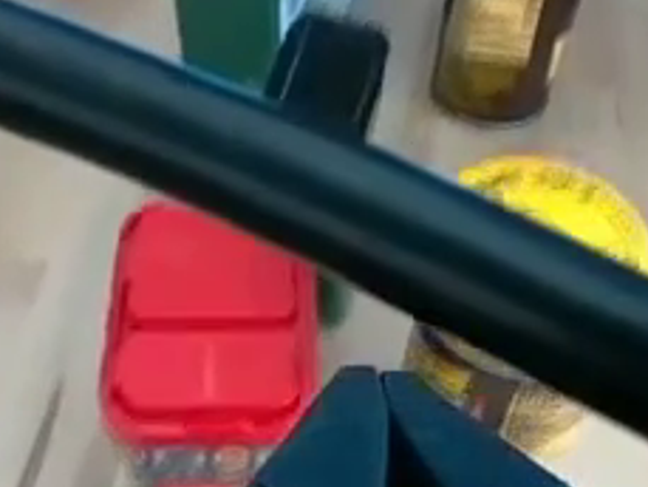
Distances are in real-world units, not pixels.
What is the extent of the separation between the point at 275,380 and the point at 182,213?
5.3cm

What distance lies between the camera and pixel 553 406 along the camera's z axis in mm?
195

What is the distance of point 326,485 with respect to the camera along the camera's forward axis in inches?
2.92

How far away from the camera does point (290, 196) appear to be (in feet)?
0.15

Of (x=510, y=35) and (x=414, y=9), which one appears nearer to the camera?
(x=510, y=35)

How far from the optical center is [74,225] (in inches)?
13.02

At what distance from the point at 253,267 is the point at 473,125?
0.597ft

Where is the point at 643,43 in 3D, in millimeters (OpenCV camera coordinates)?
(141, -88, 409)

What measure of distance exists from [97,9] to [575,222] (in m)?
0.30

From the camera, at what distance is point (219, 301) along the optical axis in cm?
20.7

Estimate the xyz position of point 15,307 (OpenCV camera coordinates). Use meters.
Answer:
(-0.104, 0.022, 0.306)

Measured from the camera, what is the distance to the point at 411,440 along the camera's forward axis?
0.279ft

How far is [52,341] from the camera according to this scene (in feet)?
0.97

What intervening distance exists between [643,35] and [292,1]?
168 millimetres

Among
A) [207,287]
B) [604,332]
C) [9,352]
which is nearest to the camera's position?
[604,332]

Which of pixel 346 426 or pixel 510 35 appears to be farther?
pixel 510 35

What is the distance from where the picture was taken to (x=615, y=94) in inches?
15.23

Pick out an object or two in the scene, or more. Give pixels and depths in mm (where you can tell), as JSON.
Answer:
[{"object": "red tin", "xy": [207, 349], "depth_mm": 199}, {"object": "yellow-lidded jar", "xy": [558, 216]}]
